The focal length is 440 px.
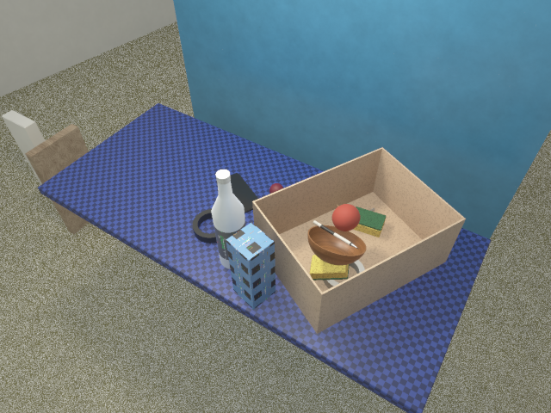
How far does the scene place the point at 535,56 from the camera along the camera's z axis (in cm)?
100.9

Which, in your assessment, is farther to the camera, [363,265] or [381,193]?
[381,193]

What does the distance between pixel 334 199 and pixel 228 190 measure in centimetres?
38.4

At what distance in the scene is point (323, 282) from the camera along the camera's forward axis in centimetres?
109.4

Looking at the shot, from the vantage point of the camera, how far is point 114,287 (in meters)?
2.085

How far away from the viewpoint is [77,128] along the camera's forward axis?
2056 millimetres

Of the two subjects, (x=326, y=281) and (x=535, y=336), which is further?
(x=535, y=336)

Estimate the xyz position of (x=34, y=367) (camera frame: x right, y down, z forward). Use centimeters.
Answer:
(-100.8, 67.4, 182.5)

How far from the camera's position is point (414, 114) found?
1.278 metres

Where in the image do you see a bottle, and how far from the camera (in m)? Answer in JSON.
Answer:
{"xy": [226, 215], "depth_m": 0.984}

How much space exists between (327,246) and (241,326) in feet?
3.301

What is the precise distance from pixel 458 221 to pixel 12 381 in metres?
1.821

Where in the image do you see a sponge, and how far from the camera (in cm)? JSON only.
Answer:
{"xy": [370, 222], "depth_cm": 117.7}

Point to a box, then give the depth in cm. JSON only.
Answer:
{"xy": [252, 264], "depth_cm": 92.1}

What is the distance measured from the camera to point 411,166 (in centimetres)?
140.6

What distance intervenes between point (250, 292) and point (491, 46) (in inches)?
32.14

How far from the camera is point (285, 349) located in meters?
1.865

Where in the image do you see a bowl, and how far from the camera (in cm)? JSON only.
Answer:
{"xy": [335, 246], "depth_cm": 108.0}

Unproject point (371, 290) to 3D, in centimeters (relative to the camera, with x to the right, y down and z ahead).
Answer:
(22.0, 19.2, 100.1)

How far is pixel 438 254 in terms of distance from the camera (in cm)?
107.2
